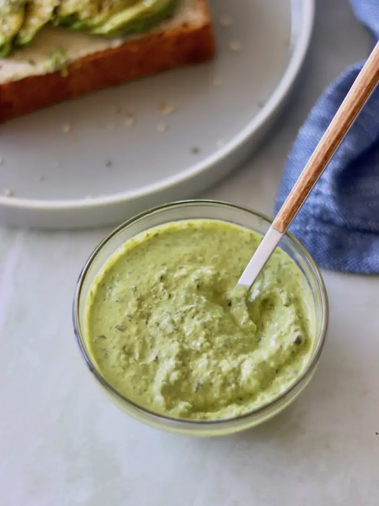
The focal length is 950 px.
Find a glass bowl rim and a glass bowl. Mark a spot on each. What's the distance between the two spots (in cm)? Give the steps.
Glass bowl rim: at (200, 422), depth ≈ 36.5 cm
Glass bowl: at (201, 213), depth ≈ 43.2 cm
Gap in the image plane ≈ 8.3 cm
Depth gap = 43.2 − 36.5 = 6.7 cm
Straight-line distance = √(gap in the image plane² + depth gap²) = √(8.3² + 6.7²) = 10.7 cm
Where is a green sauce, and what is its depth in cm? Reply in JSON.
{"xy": [198, 321], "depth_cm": 38.8}
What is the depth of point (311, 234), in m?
0.451
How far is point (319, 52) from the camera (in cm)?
52.1
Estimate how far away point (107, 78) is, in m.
0.507
